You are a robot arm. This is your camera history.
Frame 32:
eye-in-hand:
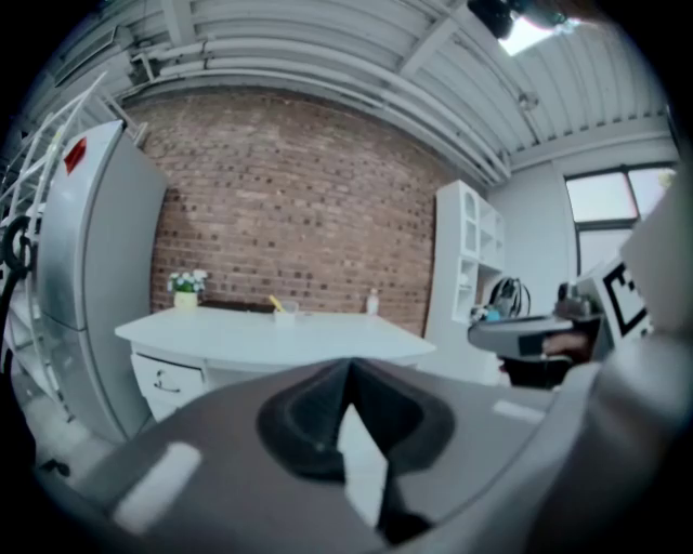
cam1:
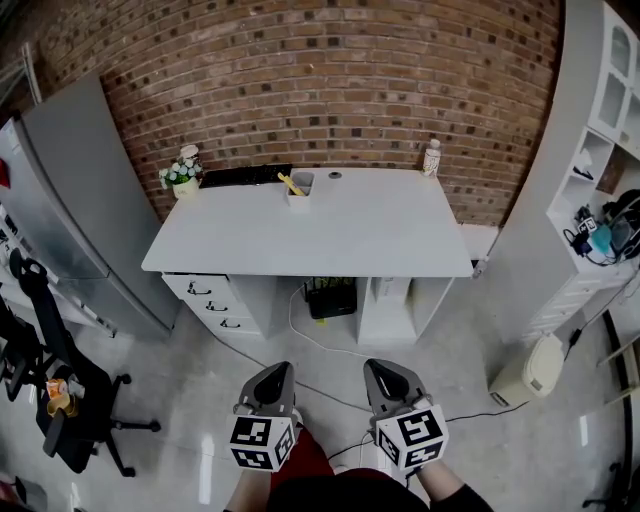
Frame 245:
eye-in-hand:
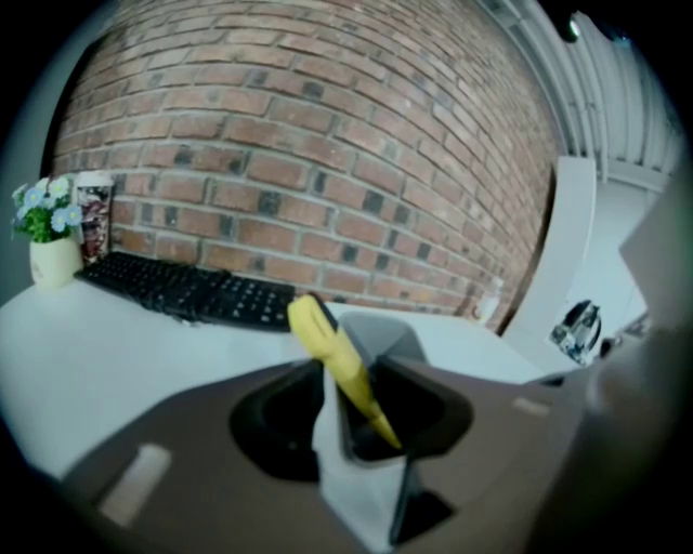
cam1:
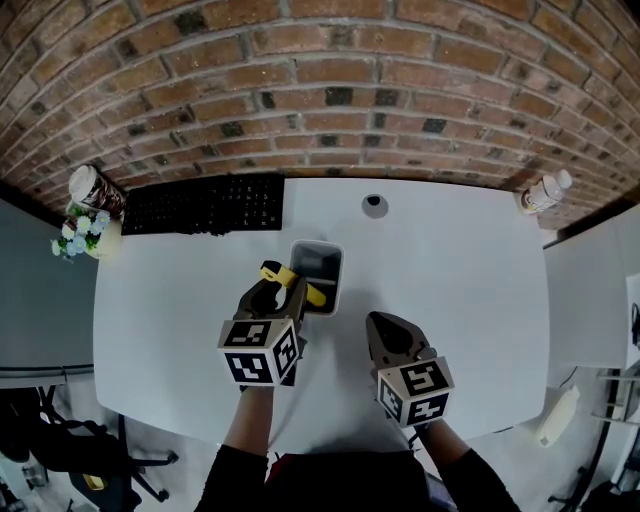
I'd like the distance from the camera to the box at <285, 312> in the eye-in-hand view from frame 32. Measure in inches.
27 inches
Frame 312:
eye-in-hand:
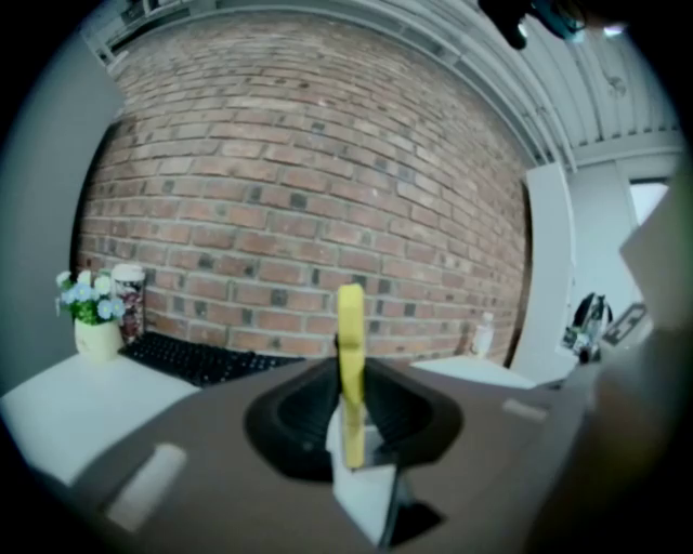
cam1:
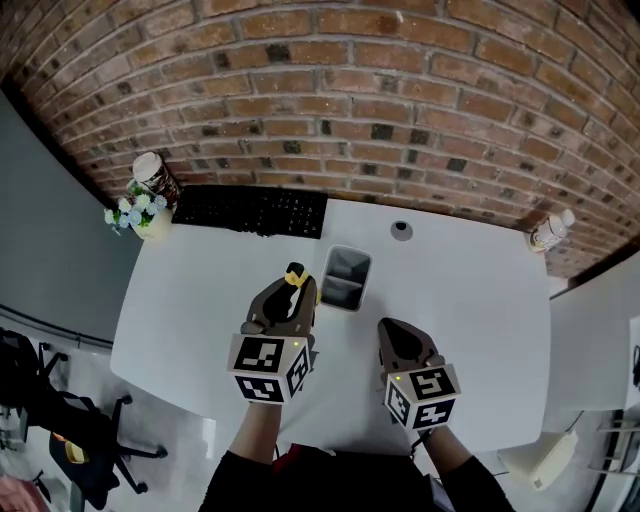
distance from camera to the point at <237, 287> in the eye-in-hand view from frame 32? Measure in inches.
34 inches
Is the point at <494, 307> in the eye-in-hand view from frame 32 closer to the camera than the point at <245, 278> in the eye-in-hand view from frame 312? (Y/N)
N
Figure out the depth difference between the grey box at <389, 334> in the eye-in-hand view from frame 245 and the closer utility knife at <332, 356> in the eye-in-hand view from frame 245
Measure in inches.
3 inches
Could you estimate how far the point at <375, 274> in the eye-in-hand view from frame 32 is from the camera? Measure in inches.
47 inches
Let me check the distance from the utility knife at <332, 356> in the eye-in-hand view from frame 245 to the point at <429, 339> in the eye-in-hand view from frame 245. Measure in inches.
12 inches
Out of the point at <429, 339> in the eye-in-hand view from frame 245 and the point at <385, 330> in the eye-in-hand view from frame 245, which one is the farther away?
the point at <429, 339> in the eye-in-hand view from frame 245
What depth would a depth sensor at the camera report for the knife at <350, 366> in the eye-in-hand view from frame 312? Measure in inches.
4 inches
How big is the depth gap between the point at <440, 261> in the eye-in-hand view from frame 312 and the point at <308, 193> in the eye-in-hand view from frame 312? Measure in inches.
5 inches
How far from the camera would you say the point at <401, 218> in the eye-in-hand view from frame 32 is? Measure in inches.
49 inches
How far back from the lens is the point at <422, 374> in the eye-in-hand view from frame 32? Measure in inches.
3 inches
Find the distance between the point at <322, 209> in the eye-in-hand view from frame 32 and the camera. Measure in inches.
40 inches
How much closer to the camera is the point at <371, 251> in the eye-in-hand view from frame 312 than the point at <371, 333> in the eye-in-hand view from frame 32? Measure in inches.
13 inches
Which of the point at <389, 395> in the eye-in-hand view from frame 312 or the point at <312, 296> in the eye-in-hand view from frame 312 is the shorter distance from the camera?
the point at <389, 395> in the eye-in-hand view from frame 312
